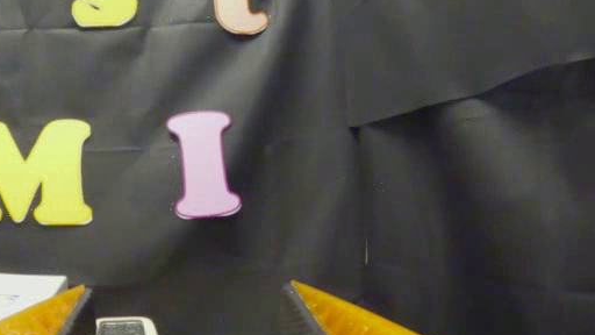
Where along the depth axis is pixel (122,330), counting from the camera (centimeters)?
55.9

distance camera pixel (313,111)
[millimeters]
1041

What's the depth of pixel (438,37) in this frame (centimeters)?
75.8

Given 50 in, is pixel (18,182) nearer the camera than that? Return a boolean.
true

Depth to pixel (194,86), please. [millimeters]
933

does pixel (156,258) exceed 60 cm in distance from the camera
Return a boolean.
true

